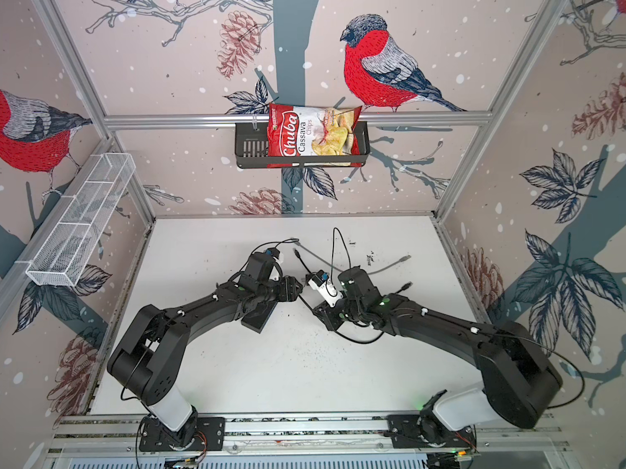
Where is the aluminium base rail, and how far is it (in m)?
(351, 433), 0.754 m
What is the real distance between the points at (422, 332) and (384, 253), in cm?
57.8
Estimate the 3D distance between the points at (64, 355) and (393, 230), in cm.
114.6
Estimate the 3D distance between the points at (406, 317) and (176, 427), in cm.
51.0
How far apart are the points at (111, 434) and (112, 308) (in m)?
0.401
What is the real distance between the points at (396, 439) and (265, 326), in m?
0.439
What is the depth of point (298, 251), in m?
1.121
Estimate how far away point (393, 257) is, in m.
1.104
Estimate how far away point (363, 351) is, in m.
0.883
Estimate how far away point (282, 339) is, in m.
0.904
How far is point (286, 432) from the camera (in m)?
0.755
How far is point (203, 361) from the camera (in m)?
0.870
